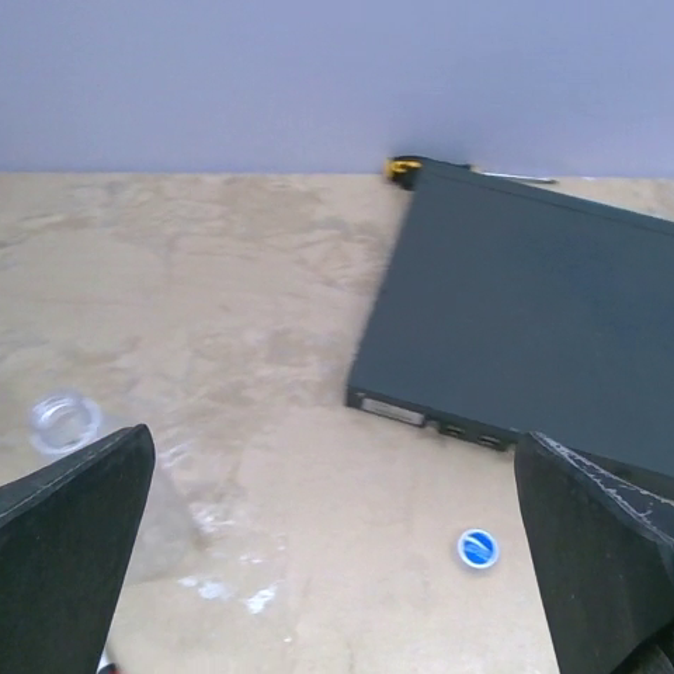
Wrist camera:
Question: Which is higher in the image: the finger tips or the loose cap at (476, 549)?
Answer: The finger tips.

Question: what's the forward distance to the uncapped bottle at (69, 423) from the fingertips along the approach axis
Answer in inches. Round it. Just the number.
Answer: 3

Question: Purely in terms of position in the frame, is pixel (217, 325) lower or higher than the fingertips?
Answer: Higher.

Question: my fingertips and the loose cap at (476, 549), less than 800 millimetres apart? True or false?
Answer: True.

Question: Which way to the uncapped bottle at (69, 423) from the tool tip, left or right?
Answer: left

